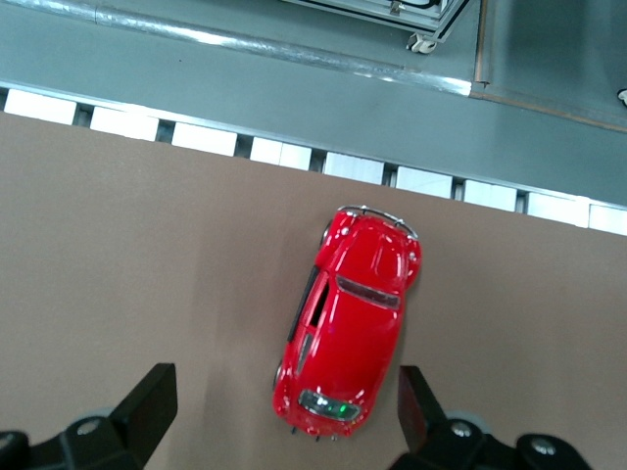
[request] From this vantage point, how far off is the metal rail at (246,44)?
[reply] It's about 97.1 centimeters away.
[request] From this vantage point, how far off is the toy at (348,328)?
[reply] It's about 15.4 centimeters away.
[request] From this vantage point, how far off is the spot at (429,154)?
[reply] It's about 100.5 centimeters away.
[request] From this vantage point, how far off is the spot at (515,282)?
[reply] It's about 20.6 centimeters away.
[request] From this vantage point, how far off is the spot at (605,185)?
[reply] It's about 106.5 centimeters away.
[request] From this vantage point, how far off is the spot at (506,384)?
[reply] It's about 19.9 centimeters away.
